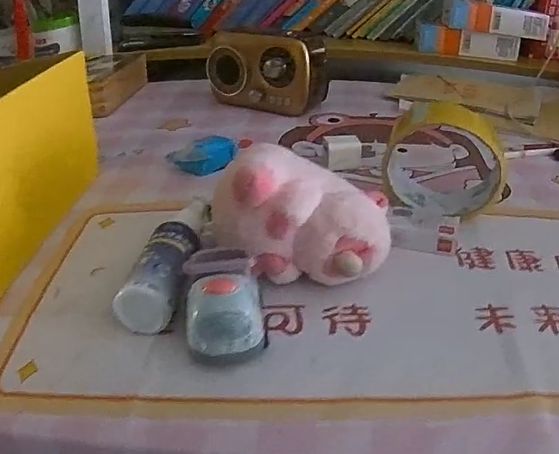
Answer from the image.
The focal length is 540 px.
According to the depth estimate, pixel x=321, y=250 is 31cm from the camera.
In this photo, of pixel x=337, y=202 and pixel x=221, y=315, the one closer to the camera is pixel x=221, y=315.
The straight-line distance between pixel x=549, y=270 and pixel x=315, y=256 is 17cm.
